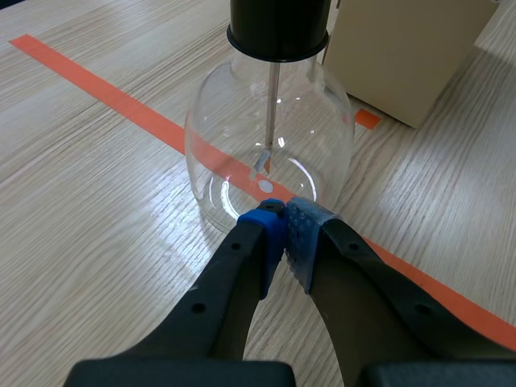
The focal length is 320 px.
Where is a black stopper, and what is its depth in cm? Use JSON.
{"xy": [271, 30], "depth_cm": 10.8}
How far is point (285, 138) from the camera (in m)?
0.141
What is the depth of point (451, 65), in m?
0.213
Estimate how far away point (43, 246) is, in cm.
18.8
